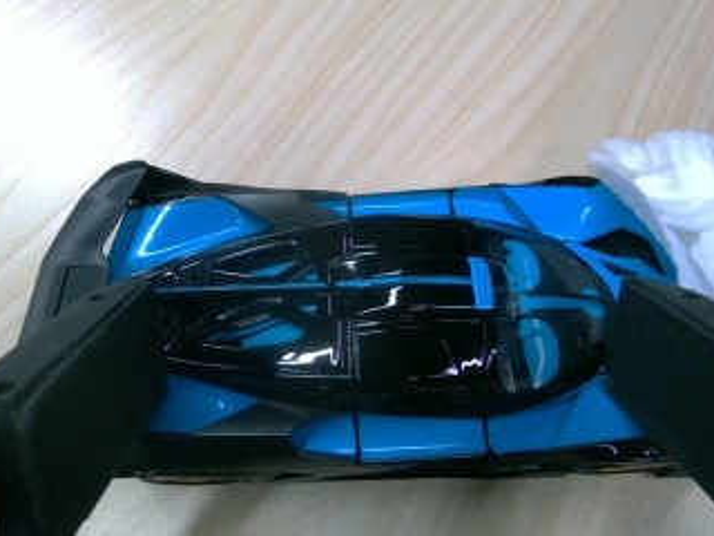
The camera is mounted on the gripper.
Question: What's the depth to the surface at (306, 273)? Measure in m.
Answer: 0.098

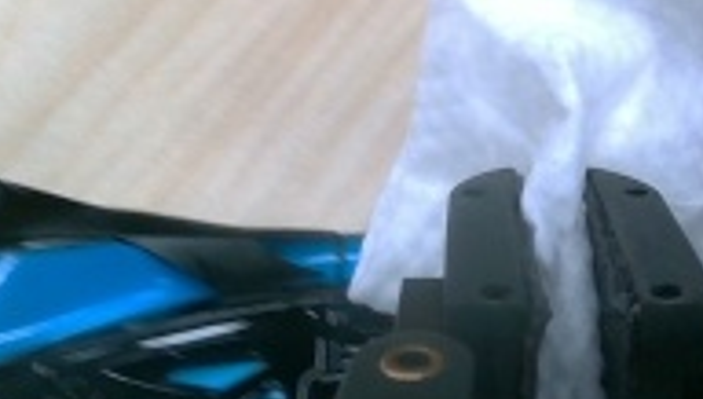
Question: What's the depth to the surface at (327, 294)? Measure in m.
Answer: 0.107

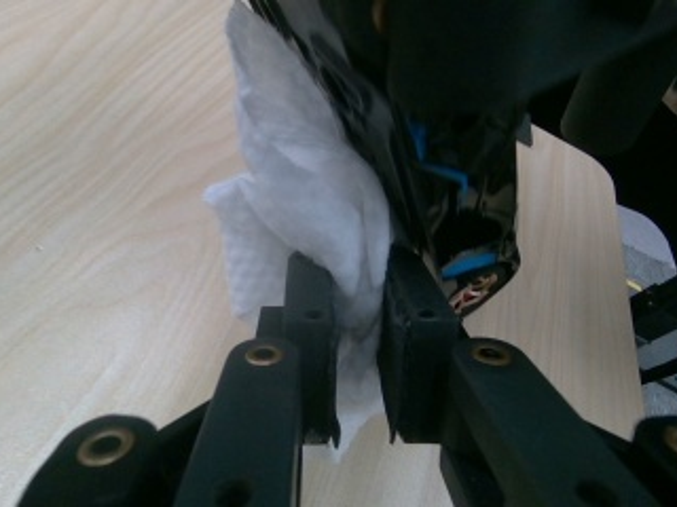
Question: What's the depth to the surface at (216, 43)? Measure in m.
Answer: 0.288

